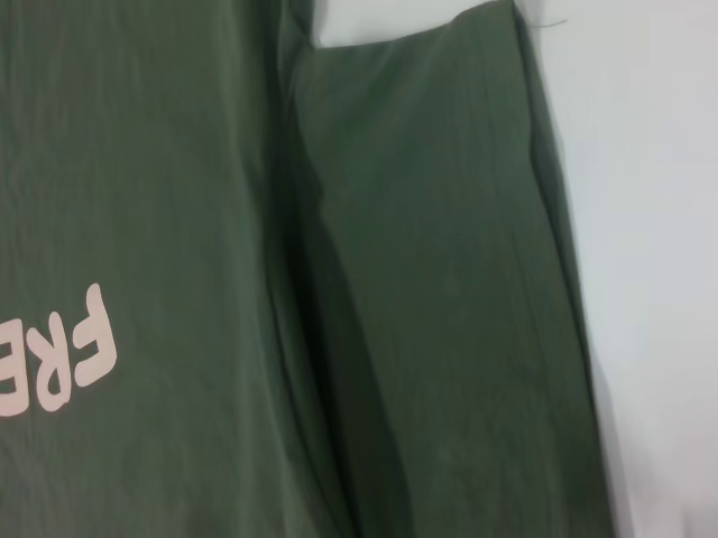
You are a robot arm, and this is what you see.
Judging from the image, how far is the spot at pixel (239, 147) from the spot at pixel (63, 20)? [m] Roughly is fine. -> 0.18 m
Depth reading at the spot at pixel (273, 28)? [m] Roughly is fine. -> 0.28 m
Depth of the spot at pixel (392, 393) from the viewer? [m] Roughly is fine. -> 0.24 m
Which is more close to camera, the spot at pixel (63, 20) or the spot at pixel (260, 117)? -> the spot at pixel (260, 117)
